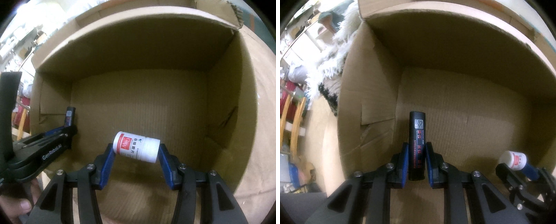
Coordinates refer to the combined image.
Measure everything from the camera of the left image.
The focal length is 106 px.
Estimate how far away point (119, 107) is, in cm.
17.8
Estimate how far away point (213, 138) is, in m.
0.10
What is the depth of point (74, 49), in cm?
9.2
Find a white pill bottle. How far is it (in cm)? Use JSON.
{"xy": [136, 146], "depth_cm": 10.6}
